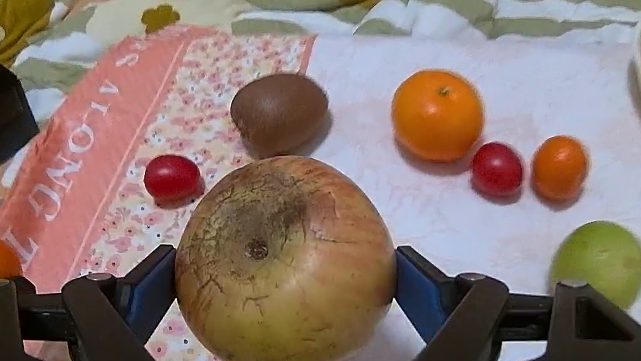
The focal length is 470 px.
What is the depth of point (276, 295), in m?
0.106
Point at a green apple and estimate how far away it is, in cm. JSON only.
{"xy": [599, 265], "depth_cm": 17.4}
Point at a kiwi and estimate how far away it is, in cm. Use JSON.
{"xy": [279, 114], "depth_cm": 28.6}
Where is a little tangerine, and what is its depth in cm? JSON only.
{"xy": [559, 169], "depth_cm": 22.9}
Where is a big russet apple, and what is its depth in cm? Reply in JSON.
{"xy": [285, 263], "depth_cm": 11.0}
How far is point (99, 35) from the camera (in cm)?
75.2
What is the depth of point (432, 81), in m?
0.266
